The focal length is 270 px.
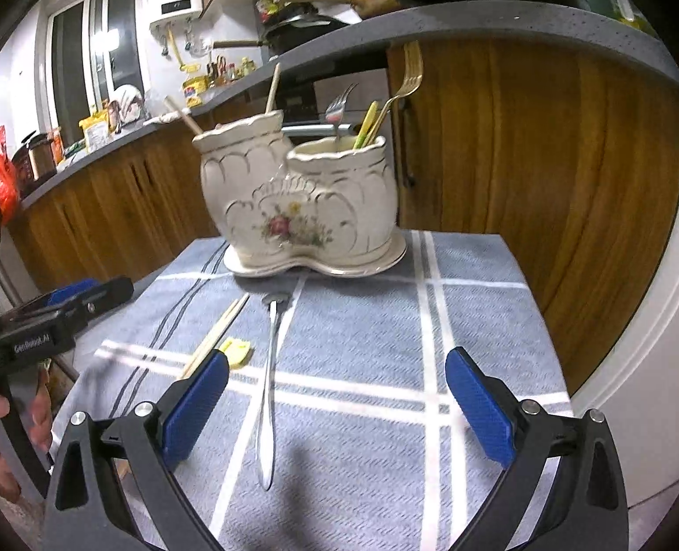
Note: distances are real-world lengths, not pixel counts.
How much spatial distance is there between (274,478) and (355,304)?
0.488ft

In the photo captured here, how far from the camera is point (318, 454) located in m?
0.13

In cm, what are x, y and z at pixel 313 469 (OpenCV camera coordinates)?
(-1.4, 10.7, 12.1)

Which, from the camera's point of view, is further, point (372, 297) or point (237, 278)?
point (237, 278)

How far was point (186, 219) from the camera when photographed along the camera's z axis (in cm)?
116.5

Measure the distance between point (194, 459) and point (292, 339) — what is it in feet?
0.38

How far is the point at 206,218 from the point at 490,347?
1.37 meters

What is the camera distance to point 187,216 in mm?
1162

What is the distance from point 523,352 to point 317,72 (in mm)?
733

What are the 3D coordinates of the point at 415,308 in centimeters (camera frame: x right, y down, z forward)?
(6.1, 2.6, 21.1)

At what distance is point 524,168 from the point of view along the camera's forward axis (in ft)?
0.85

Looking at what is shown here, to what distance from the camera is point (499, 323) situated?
18.3cm

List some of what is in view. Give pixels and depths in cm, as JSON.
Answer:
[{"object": "silver spoon", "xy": [270, 376], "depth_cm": 17.4}, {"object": "yellow utensil", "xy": [237, 350], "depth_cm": 19.2}, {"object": "cream two-pot ceramic utensil holder", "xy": [303, 209], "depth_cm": 20.1}, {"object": "grey striped cloth", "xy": [360, 332], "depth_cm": 19.9}, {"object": "silver fork", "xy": [338, 108], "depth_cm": 22.2}, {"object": "gold fork", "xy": [406, 90], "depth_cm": 18.8}]

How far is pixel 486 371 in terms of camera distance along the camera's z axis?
0.502ft

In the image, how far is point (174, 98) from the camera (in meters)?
1.15

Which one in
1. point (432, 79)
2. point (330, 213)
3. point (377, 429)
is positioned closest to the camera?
point (377, 429)

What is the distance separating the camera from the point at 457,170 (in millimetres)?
343

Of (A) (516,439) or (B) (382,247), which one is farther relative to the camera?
(B) (382,247)
